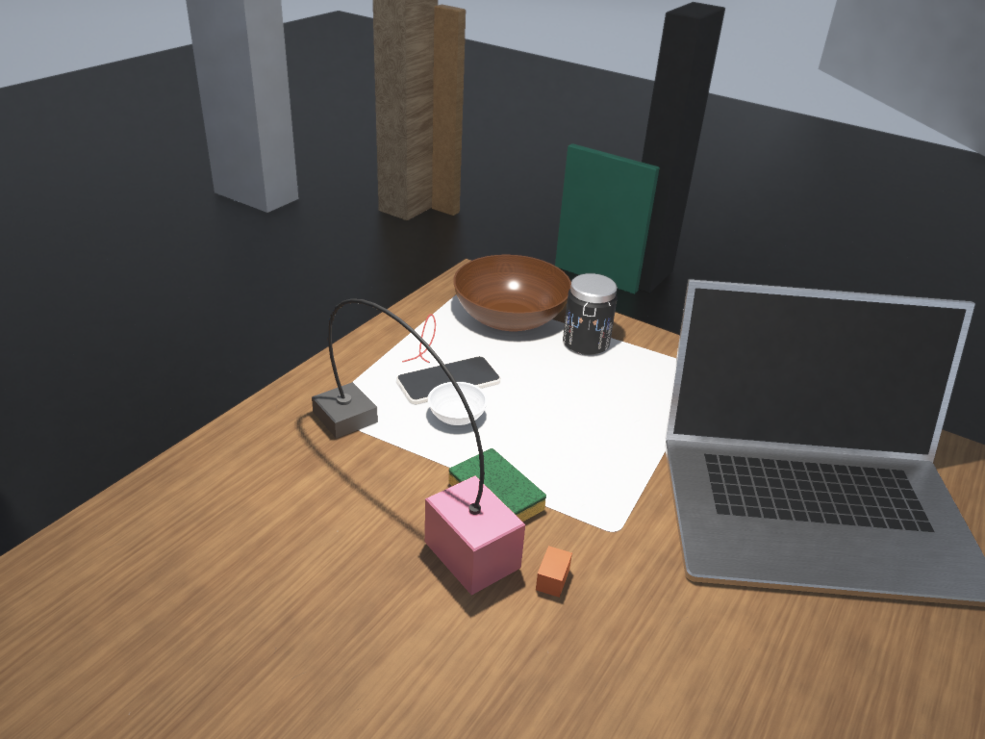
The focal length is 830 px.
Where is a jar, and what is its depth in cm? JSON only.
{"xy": [590, 314], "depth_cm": 125.6}
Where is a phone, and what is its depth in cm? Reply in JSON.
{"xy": [435, 376], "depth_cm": 122.3}
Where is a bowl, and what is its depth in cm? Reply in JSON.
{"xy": [451, 404], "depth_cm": 117.6}
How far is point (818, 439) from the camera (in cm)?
111.5
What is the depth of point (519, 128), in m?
4.709
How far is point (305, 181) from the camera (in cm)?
394.1
